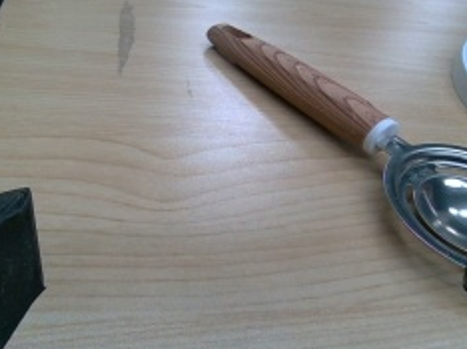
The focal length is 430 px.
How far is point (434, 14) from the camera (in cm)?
34.4
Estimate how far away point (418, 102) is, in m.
0.24
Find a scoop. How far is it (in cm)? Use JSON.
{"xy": [442, 176], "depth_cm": 17.7}
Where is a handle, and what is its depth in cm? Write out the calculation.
Pixel: (336, 106)
Endpoints: (288, 101), (311, 68)
Span in pixels = √((311 - 288)² + (101 - 68)²) = 40 px
Physical span ≈ 1.9 cm
Depth = focal length × physical span / span in pixels = 430 × 1.9 / 40 = 20.4 cm
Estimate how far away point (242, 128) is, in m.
0.20
